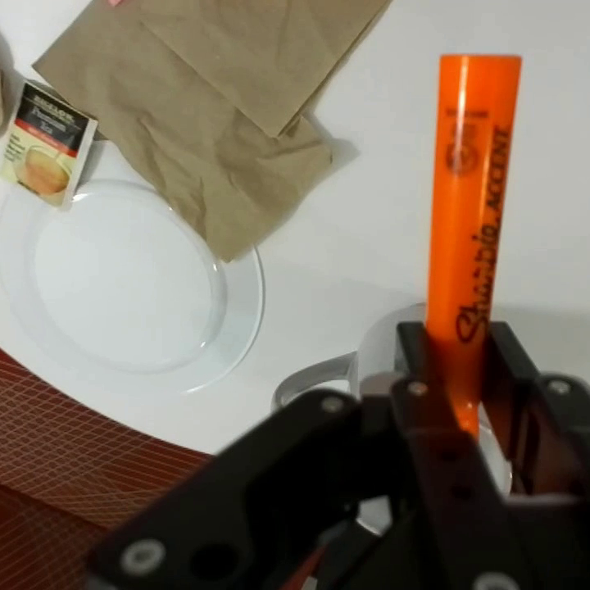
<question>Could a parallel gripper set to 10 cm close around the tea packet at pixel (x=47, y=147)?</question>
<answer>Yes</answer>
<question>what is distance of the tea packet at pixel (x=47, y=147) to the camera
Measure in centimeters. Number only.</question>
<answer>36.3</answer>
<question>What's the z-distance of the plate at pixel (x=129, y=283) from the camera? Measure in centimeters. Number only.</question>
<answer>40.5</answer>
<question>Out of the sharpie at pixel (x=473, y=197) and the mug at pixel (x=379, y=349), which one is the farther away?</question>
<answer>mug</answer>
<question>how far apart the tea packet at pixel (x=47, y=147) and the sharpie at pixel (x=473, y=197)
Measure in centimeters. Number only.</question>
<answer>31.7</answer>
